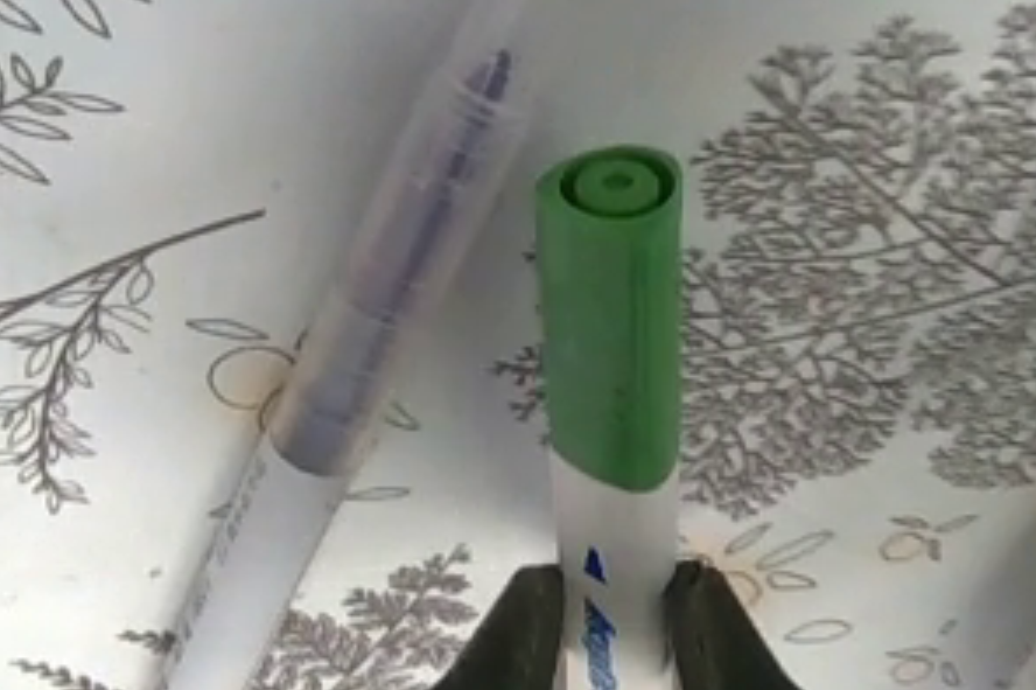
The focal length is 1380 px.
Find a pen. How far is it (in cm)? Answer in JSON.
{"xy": [607, 201], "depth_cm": 10.8}
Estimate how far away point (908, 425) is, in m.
0.159
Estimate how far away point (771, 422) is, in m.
0.154
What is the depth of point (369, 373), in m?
0.129
